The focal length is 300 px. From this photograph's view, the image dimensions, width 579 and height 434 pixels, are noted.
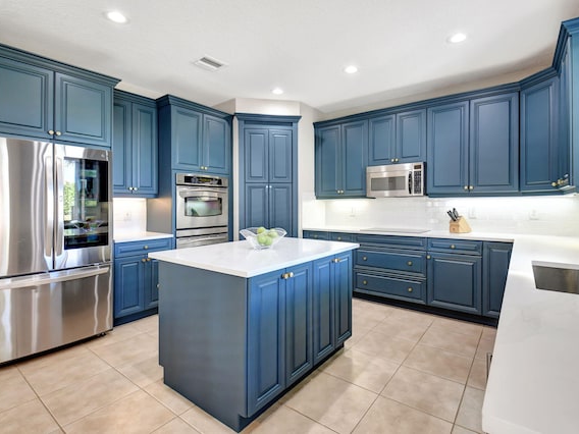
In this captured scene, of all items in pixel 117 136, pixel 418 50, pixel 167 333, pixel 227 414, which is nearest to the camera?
pixel 227 414

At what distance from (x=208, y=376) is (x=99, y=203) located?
208 centimetres

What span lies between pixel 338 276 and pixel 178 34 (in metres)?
2.42

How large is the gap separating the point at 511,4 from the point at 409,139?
1789 millimetres

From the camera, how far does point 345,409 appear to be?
6.16 ft

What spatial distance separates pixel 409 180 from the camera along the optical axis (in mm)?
3800

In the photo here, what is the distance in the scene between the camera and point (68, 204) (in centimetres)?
281

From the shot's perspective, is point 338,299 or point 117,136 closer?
point 338,299

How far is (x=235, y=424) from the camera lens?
1710mm

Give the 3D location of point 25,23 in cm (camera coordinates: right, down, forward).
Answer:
(-204, -150, 246)

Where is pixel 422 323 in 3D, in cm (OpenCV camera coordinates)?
(143, 114, 320)

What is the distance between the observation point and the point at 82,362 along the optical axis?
8.42 ft

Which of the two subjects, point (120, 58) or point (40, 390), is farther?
point (120, 58)

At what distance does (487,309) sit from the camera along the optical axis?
3.07m

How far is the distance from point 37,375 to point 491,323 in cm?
410

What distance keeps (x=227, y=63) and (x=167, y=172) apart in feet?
4.73

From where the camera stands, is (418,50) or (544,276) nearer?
(544,276)

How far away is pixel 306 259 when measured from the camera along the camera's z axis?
6.57 ft

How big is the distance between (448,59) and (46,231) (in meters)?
4.03

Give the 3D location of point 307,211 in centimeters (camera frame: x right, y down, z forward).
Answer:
(28, -8, 458)

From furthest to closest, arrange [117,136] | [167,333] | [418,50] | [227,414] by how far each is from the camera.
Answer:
[117,136] → [418,50] → [167,333] → [227,414]

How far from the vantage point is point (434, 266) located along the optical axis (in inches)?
134

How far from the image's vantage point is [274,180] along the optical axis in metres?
4.33
